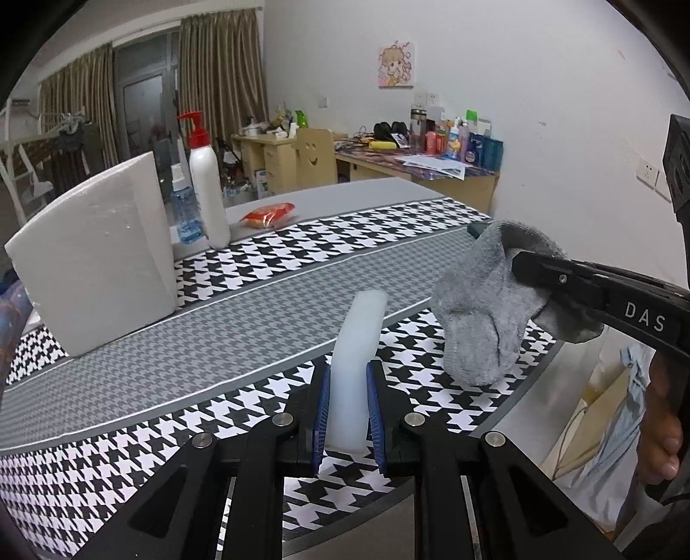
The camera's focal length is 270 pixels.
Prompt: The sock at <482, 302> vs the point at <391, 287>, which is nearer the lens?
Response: The sock at <482, 302>, it seems.

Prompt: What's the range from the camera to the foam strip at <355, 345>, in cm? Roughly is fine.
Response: 13 centimetres or so.

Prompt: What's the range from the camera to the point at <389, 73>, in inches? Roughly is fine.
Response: About 45 inches from the camera.

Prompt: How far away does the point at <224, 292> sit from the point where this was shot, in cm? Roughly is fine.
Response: 27 centimetres or so.

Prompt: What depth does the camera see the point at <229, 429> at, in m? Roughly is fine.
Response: About 0.16 metres from the camera.

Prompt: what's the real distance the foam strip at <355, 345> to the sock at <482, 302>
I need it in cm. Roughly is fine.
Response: Roughly 8 centimetres.

